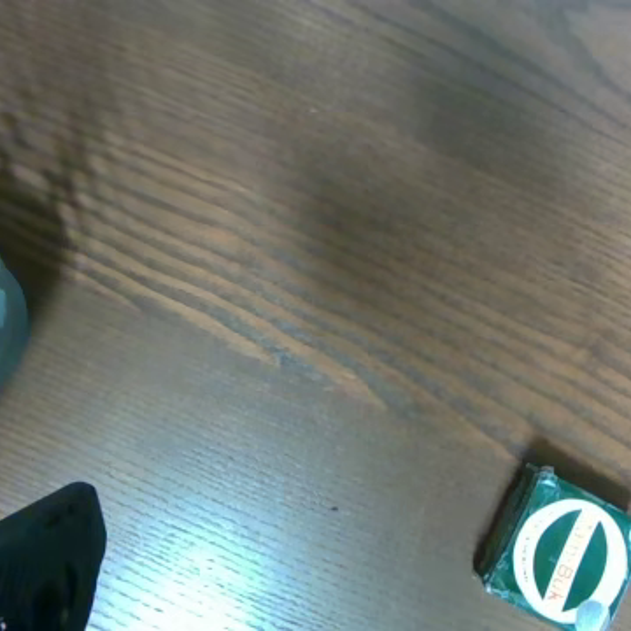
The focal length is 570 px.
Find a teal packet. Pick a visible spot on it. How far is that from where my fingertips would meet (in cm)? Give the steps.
Where the fingertips would meet: at (367, 517), depth ~ 9.5 cm
Teal packet: at (556, 560), depth ~ 26.6 cm
Ahead = object depth - fingertip depth = 26.6 - 9.5 = 17.1 cm
Right of the fingertips ~ 8.7 cm
Down from the fingertips ~ 8.1 cm
Distance = sqrt(ahead**2 + right**2 + down**2) = sqrt(17.1**2 + 8.7**2 + 8.1**2) = 20.8 cm
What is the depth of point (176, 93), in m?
0.31
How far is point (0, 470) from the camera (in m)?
0.27
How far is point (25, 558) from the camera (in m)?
0.08
